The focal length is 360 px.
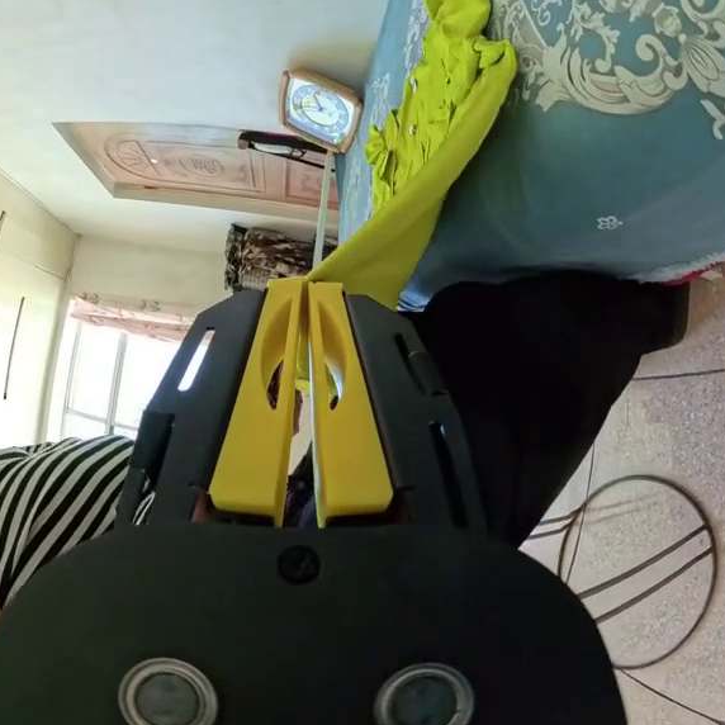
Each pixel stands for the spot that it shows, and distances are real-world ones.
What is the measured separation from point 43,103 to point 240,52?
1197 millimetres

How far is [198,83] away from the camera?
1071 mm

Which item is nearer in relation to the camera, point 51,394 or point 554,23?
point 554,23

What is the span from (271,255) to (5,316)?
2479 millimetres

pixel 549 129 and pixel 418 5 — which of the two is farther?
pixel 418 5

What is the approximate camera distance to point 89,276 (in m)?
2.94

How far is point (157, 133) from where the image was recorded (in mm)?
1451

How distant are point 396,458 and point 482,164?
0.36 metres

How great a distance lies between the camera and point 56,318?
279.2 centimetres

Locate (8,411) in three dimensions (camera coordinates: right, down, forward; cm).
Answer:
(-319.9, 66.4, 224.4)

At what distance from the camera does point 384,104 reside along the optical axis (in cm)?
80.4

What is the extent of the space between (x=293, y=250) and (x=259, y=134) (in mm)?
1098

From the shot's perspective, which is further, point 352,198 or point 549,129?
point 352,198

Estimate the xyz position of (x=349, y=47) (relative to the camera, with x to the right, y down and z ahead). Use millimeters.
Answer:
(-1, -1085, 923)

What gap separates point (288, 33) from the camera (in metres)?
0.85

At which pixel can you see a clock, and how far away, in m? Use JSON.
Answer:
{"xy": [320, 108], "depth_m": 1.182}

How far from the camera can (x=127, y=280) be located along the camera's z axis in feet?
10.06

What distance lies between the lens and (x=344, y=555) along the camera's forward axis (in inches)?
2.09
